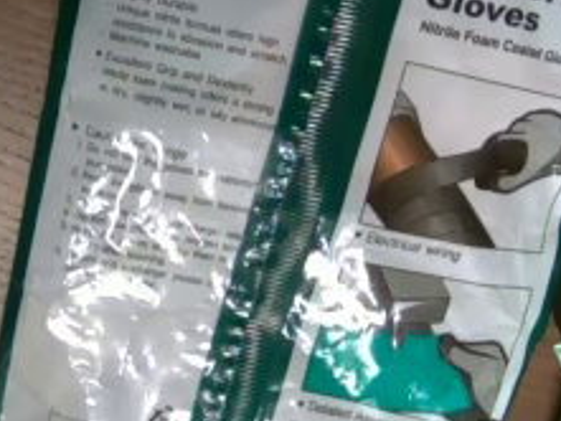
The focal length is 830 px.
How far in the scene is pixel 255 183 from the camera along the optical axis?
0.197 metres

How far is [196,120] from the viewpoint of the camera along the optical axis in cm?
19.2

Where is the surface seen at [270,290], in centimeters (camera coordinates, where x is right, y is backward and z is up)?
(-0.4, -20.5, -1.9)

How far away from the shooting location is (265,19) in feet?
0.614

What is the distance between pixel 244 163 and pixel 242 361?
0.051 meters

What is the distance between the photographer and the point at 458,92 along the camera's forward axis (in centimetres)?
19.9

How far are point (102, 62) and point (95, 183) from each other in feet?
0.097

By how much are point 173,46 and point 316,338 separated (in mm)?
79

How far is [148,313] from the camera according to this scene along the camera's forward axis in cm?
20.5

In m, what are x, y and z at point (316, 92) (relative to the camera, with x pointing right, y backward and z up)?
(0.007, -0.193, 0.027)

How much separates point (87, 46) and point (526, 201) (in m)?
0.110

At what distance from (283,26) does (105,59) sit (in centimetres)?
4.1

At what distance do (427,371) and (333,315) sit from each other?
29 millimetres

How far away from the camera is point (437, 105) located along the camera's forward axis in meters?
0.199

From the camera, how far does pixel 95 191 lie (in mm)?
195

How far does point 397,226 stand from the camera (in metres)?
0.205

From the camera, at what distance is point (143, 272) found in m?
0.202

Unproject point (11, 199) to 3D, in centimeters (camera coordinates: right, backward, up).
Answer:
(-6.9, -20.5, 0.3)

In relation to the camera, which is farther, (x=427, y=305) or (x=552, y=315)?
(x=552, y=315)
